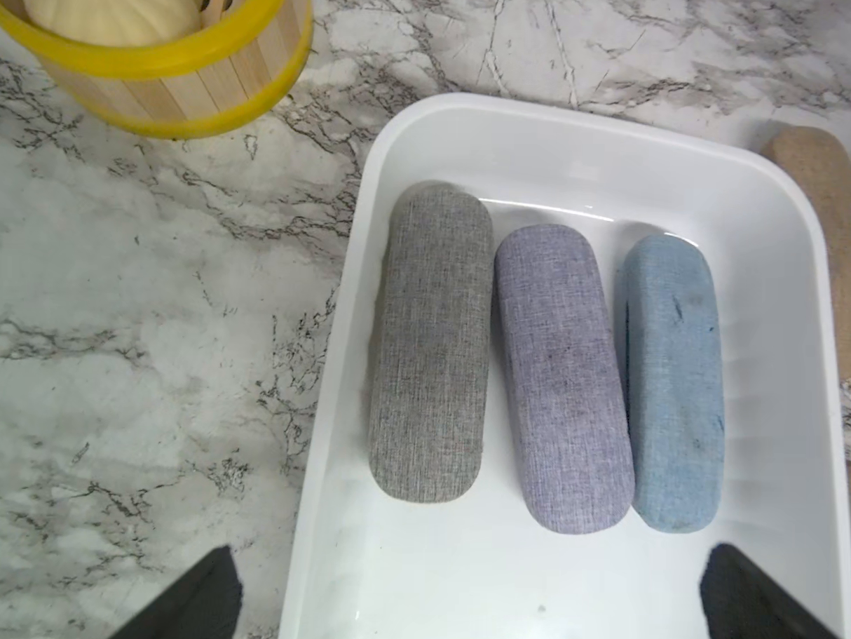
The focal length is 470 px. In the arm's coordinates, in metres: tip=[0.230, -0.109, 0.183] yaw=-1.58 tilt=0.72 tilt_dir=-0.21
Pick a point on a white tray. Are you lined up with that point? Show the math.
White tray: at (449, 609)
Spot straight below the gripper: (410, 482)
Offset right in the image ≈ 0.024 m
Offset up in the image ≈ -0.064 m
Image right, in the arm's axes = (cos(yaw), sin(yaw)) = (cos(-1.58), sin(-1.58)) = (-0.009, -1.000)
Image up, in the arm's axes = (-sin(yaw), cos(yaw)) = (1.000, -0.009)
Move = offset right × image right + offset up × image up = 0.024 × (-0.009, -1.000) + (-0.064) × (1.000, -0.009) = (-0.064, -0.023) m
Target = tip + move = (0.230, -0.109) + (-0.064, -0.023) = (0.166, -0.132) m
Distance to move = √((-0.064)² + (-0.023)²) = 0.068 m
Lined up (within 0.02 m)? 0.068 ≥ 0.02, so no
